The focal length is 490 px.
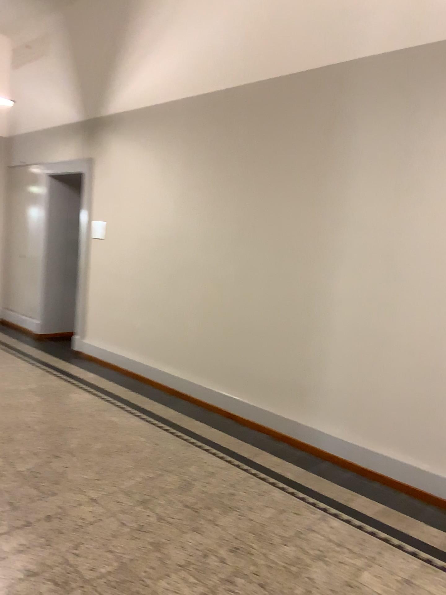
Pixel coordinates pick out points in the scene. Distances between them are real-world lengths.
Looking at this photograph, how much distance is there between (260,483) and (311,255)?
178 centimetres

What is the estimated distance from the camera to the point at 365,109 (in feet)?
11.9

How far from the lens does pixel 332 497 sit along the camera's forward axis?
3.19 meters

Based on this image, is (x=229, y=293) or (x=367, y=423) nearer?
(x=367, y=423)

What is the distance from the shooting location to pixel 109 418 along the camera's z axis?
4.22 metres

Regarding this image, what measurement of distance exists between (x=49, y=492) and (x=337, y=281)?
2469 millimetres

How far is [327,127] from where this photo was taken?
3.87 meters

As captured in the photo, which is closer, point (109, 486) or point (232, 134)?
point (109, 486)

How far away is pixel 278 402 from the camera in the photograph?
4.23 metres

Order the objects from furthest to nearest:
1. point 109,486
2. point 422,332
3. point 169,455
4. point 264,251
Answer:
point 264,251, point 169,455, point 422,332, point 109,486

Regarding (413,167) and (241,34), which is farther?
(241,34)

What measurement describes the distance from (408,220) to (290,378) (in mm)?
1597

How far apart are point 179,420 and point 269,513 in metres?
1.55

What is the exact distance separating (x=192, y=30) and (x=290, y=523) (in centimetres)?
455

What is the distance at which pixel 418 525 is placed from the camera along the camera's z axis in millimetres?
2928

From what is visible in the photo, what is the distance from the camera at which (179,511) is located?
9.47ft

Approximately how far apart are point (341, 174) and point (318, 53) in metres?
1.01

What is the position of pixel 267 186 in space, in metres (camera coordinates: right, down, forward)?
(0.39, -0.92, 4.32)

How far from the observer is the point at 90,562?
7.86ft

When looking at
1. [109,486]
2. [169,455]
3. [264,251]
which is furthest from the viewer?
[264,251]

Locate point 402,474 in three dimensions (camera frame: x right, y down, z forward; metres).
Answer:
(1.25, 1.27, 3.43)

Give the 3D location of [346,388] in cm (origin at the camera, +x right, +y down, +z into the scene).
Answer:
(94, 74, 377)

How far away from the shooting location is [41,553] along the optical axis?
7.98 ft
